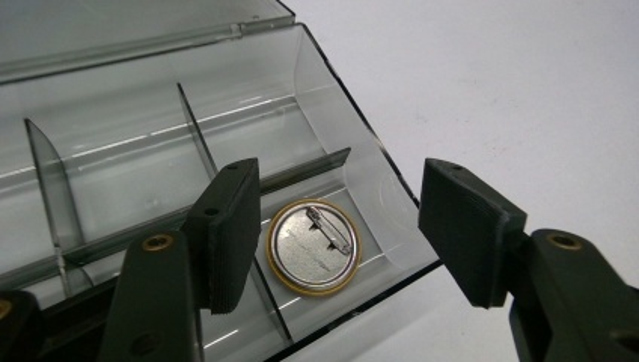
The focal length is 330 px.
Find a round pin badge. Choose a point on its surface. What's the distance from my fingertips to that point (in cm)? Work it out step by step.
Where the fingertips would meet: at (348, 187), depth ≈ 11.2 cm
Round pin badge: at (314, 245), depth ≈ 15.3 cm
Forward = object depth − fingertip depth = 15.3 − 11.2 = 4.1 cm
Right of the fingertips ≈ -1.2 cm
Down from the fingertips ≈ 2.8 cm
Total distance = √(forward² + right² + down²) = √(4.1² + (-1.2)² + 2.8²) = 5.1 cm
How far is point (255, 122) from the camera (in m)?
0.18
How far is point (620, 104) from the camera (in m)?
0.26
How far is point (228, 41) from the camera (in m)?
0.14
